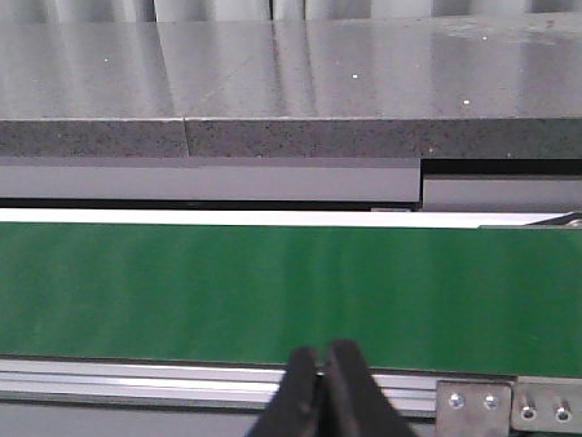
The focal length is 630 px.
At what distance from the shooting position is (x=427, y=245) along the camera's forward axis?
398 millimetres

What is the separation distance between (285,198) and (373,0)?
0.688 meters

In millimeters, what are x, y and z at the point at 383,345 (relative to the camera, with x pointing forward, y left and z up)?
(309, -46, -63)

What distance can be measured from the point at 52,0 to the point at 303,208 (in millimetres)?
862

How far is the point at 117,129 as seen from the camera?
0.618 meters

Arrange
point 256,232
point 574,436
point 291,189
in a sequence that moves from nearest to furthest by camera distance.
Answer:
point 574,436 → point 256,232 → point 291,189

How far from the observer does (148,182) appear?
0.655m

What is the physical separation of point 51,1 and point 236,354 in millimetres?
1132

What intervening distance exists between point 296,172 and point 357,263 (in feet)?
0.808

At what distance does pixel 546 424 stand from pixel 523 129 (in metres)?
0.332

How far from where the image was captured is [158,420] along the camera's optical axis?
0.374 m

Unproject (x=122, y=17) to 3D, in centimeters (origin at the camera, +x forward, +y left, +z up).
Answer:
(123.6, 32.0, 38.3)

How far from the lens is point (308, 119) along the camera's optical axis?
58.1 cm

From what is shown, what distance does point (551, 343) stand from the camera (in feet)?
0.983

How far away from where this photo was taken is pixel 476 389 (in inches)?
11.08

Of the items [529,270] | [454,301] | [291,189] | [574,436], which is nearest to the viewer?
[574,436]

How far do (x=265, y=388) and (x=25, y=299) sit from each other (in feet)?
0.526

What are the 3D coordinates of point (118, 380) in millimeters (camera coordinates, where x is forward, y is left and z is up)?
(322, 86, -81)

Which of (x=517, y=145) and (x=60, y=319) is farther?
(x=517, y=145)

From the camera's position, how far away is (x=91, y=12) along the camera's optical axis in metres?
1.250

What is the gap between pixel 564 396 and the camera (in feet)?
0.896

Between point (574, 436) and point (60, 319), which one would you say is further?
point (60, 319)

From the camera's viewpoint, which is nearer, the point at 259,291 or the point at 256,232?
the point at 259,291
